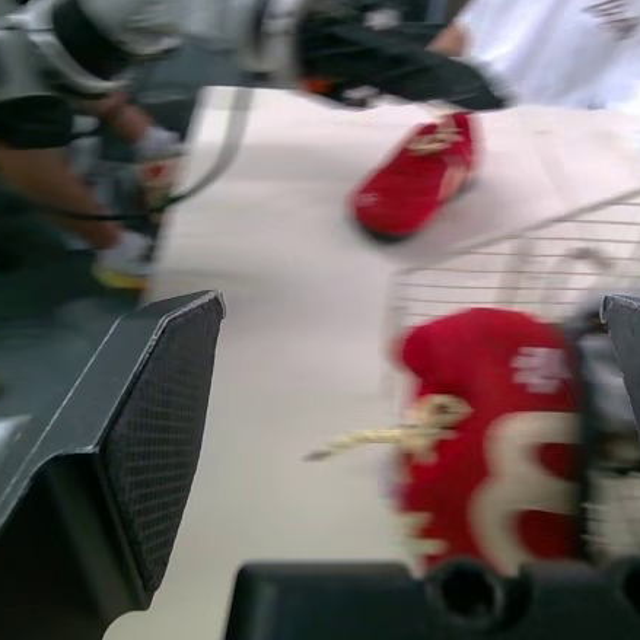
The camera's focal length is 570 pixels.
What's the minimum gripper opening that fits around the red shoe located at (430, 169)? Answer in m. Reply in plain English.
Answer: roughly 0.060 m
Find the depth of the red shoe located at (430, 169). Answer in m. Reply in plain English.
Answer: The depth is 0.499 m.
